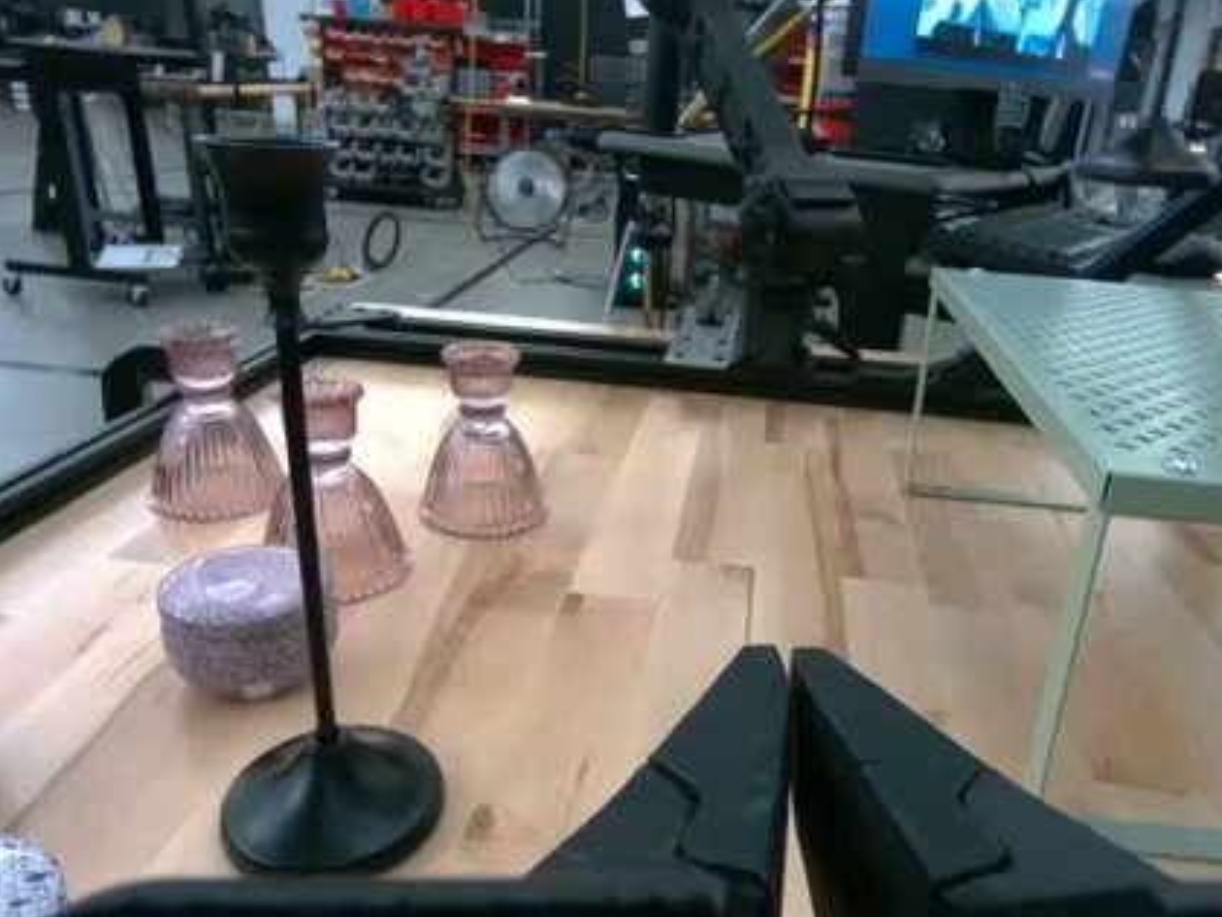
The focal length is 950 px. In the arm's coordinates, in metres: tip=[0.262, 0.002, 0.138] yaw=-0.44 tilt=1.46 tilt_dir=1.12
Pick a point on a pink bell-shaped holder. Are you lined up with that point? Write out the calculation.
Pink bell-shaped holder: pixel (484, 502)
Where the gripper would land if it went straight down: below the picture
Error right in the picture: about -0.113 m
Error up in the picture: about 0.344 m
Picture right, in the arm's axes = (cos(yaw), sin(yaw)) = (cos(-0.44), sin(-0.44)) = (0.905, -0.426)
Picture up, in the arm's axes = (-sin(yaw), cos(yaw)) = (0.426, 0.905)
Move = error right * picture right + error up * picture up = -0.113 * (0.905, -0.426) + 0.344 * (0.426, 0.905) = (0.044, 0.359) m
Target = tip + move = (0.262, 0.002) + (0.044, 0.359) = (0.306, 0.361) m
Distance to move = sqrt(0.044^2 + 0.359^2) = 0.362 m
Lined up (within 0.02 m)? 0.362 >= 0.02, so no
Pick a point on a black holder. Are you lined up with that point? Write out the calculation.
Black holder: pixel (336, 799)
Where the gripper would land if it went straight down: below the picture
Error right in the picture: about -0.113 m
Error up in the picture: about 0.130 m
Picture right, in the arm's axes = (cos(yaw), sin(yaw)) = (cos(-0.44), sin(-0.44)) = (0.905, -0.426)
Picture up, in the arm's axes = (-sin(yaw), cos(yaw)) = (0.426, 0.905)
Move = error right * picture right + error up * picture up = -0.113 * (0.905, -0.426) + 0.130 * (0.426, 0.905) = (-0.047, 0.166) m
Target = tip + move = (0.262, 0.002) + (-0.047, 0.166) = (0.215, 0.168) m
Distance to move = sqrt((-0.047)^2 + 0.166^2) = 0.173 m
Lined up (within 0.02 m)? 0.173 >= 0.02, so no
